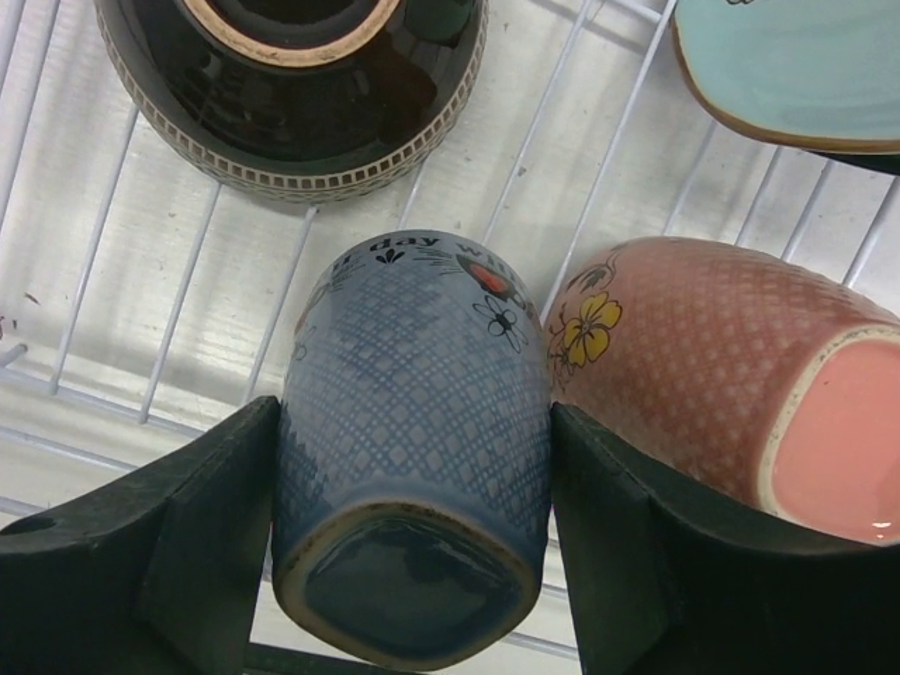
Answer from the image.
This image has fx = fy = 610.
I want to know how far the pale teal plate at pixel (834, 76) is from the camera.
Answer: About 15.4 cm
Do you know how far the fingertips are from the grey-blue mug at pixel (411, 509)?
Answer: About 4.9 cm
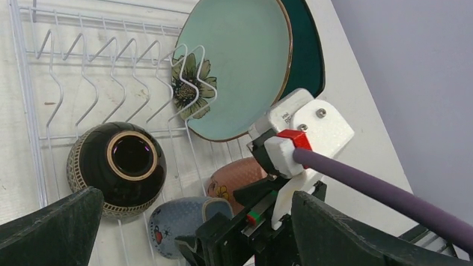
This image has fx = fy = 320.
I want to know how far the bowl at pixel (116, 162) is from the camera.
Answer: About 32.2 cm
Do you know how far the fingertips are from the dark teal plate at pixel (307, 64)?
Answer: About 27.9 cm
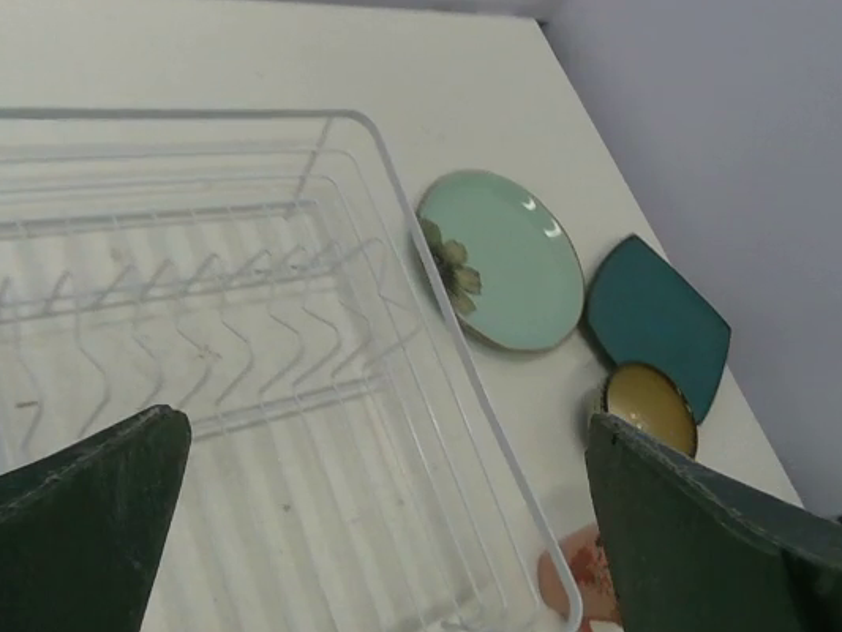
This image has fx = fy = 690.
I want to know how far the dish rack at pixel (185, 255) is from the camera.
Answer: About 52.8 cm
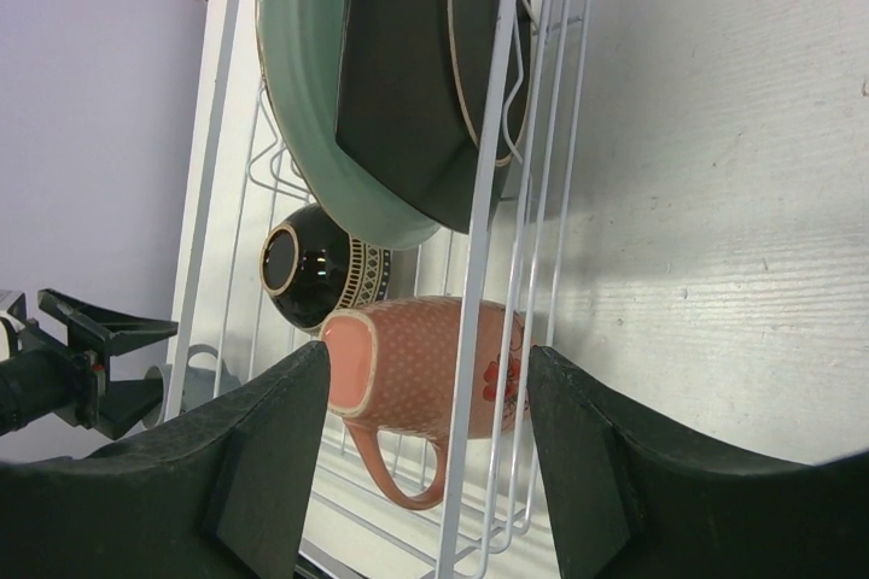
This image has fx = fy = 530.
I want to know how far the pale teal plate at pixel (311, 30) is from the camera.
Answer: About 20.6 cm
